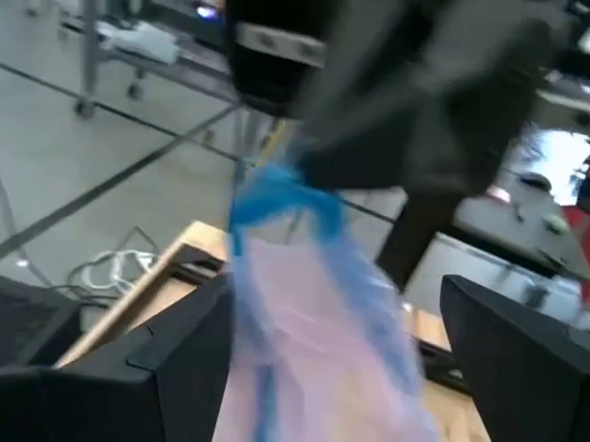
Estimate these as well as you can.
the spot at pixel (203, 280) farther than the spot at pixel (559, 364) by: 0.7 m.
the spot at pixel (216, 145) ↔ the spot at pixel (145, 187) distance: 0.8 m.
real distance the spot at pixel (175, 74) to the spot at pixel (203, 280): 2.6 m.
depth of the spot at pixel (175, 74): 2.9 m.
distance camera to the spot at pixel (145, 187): 2.3 m.
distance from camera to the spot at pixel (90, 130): 2.7 m.
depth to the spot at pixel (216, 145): 3.0 m.
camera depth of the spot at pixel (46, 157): 2.3 m.
